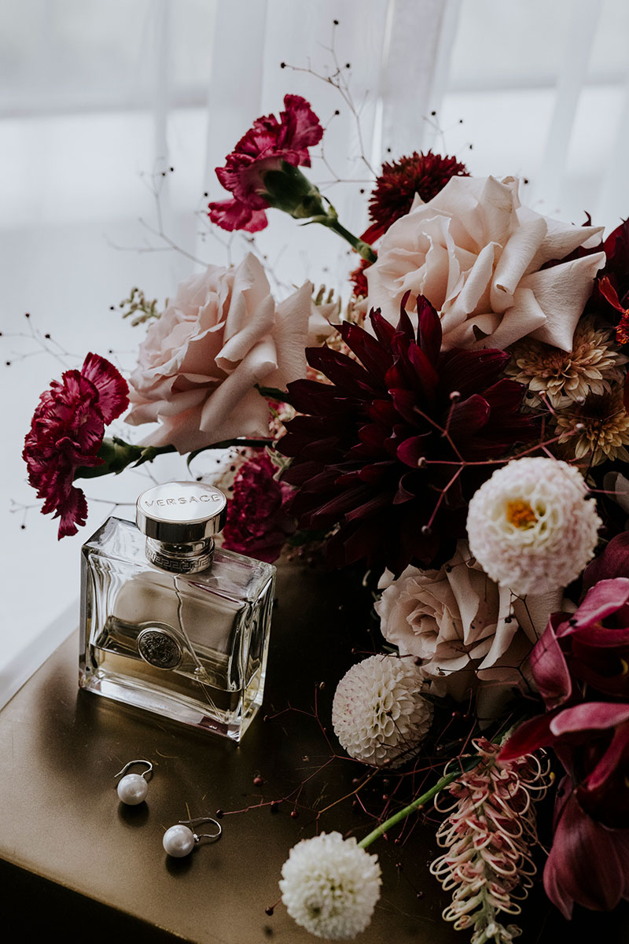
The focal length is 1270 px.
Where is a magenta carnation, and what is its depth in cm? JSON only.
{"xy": [71, 435], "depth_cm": 49.5}
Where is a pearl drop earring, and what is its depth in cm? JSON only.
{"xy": [187, 837], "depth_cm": 46.6}
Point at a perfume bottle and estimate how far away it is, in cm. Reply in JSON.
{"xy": [175, 612], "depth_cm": 51.7}
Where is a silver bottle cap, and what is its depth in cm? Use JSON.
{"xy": [181, 511], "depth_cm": 49.3}
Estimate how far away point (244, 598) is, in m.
0.51
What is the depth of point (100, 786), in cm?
49.4
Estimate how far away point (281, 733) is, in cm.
52.4
